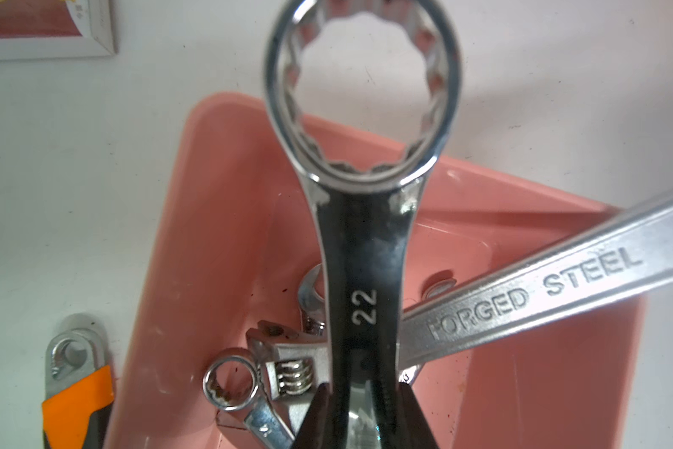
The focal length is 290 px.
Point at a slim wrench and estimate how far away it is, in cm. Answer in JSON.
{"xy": [471, 312], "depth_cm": 10.6}
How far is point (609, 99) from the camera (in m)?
0.192
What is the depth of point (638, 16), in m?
0.197
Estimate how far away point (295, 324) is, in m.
0.163
